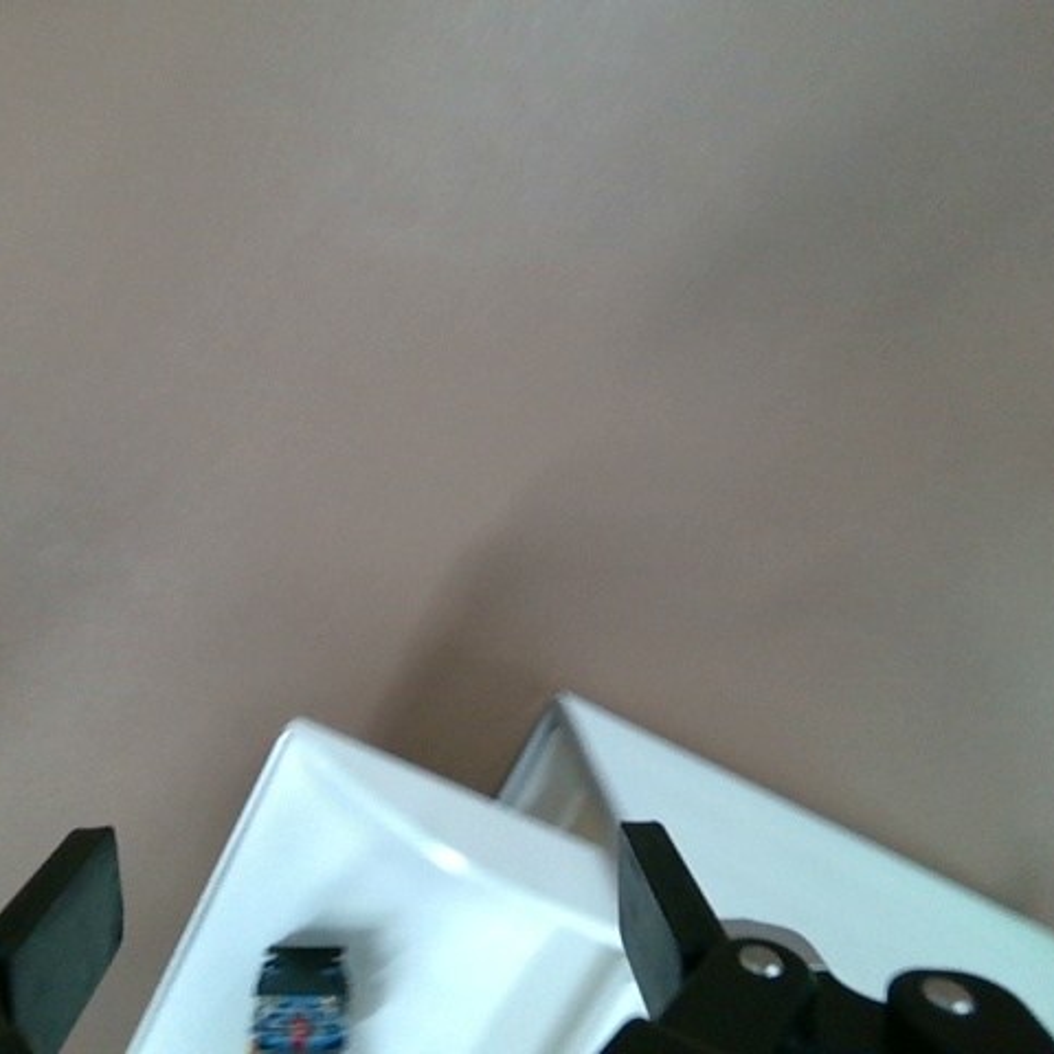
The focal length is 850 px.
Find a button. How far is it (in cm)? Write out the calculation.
Position in the image: (297, 1002)
Endpoints: (255, 1000), (348, 1000)
Apparent size = 348 - 255 = 93 px
Real size ≈ 3.5 cm
Depth = focal length · real size / apparent size = 850 · 3.5 / 93 = 32.0 cm
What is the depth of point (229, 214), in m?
0.42
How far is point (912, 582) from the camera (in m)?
0.47
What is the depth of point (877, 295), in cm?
44.0
